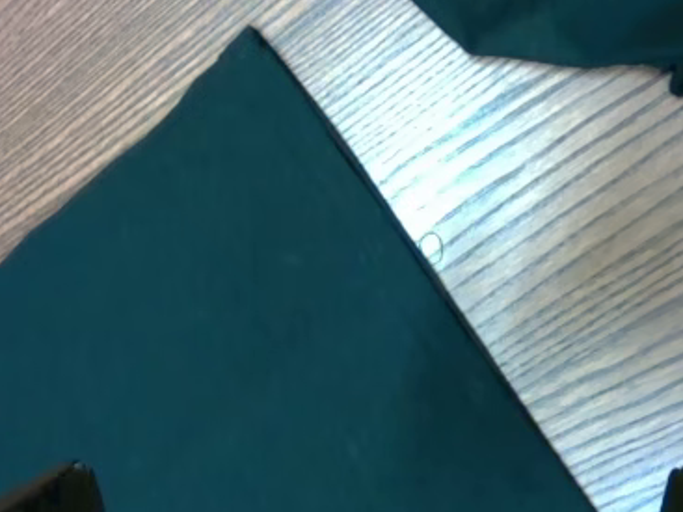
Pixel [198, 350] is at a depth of 32.1 centimeters.
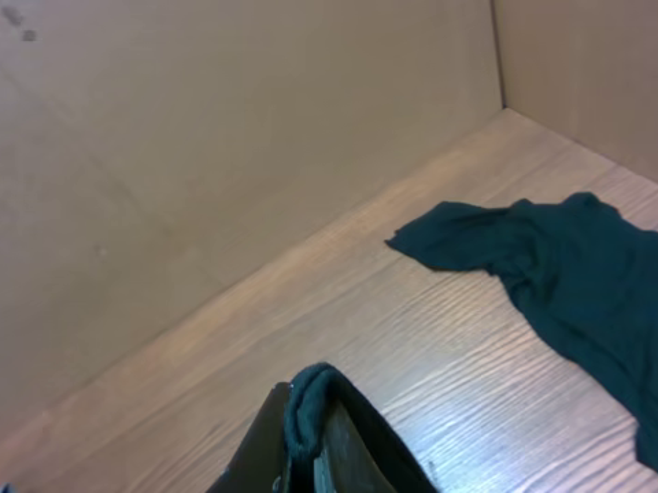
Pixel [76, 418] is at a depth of 81.7 centimeters.
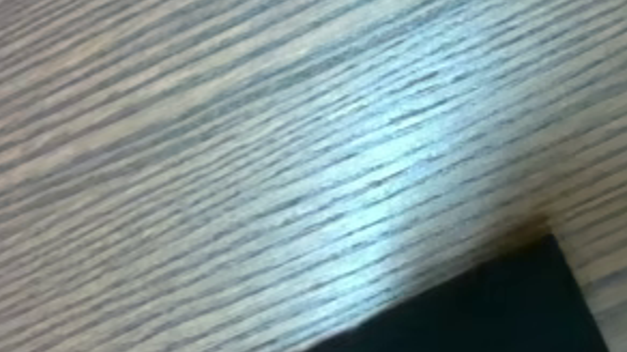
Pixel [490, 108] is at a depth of 17.8 centimeters.
